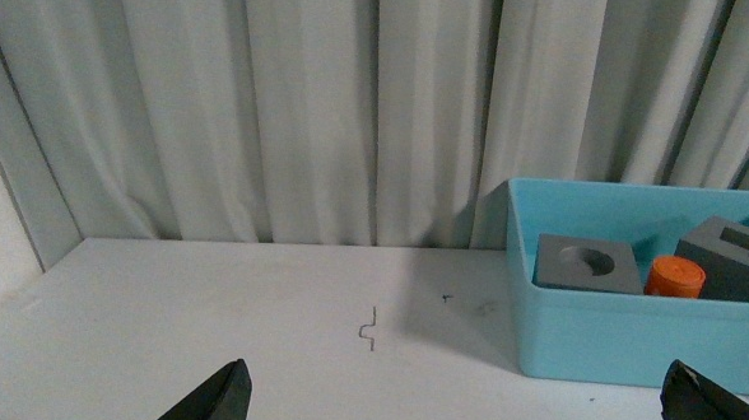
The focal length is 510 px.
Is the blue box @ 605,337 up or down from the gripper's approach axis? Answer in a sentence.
For pointing at the blue box @ 605,337, the required vertical shift in the gripper frame is down.
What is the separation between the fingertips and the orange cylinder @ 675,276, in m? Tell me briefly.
Approximately 0.437 m.
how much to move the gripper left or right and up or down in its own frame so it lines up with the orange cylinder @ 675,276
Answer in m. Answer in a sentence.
Go 0.245 m to the right and 0.176 m down.
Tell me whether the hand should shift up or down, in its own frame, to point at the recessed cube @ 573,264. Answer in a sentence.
In the gripper frame, the vertical direction toward the recessed cube @ 573,264 is down.
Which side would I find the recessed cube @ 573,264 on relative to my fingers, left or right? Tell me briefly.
Right, I think.
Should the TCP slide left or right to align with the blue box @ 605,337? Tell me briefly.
Right.
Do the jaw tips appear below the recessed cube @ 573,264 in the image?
Yes.
